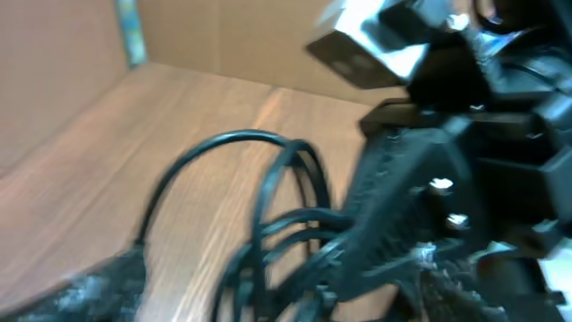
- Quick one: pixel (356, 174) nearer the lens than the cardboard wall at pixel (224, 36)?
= Yes.
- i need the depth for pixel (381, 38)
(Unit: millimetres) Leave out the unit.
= 112
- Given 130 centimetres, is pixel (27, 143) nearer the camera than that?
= Yes.
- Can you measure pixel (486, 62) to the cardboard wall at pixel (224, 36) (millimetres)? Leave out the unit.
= 728
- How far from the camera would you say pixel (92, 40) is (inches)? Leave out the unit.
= 25.1
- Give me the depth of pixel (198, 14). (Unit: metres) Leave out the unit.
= 0.717
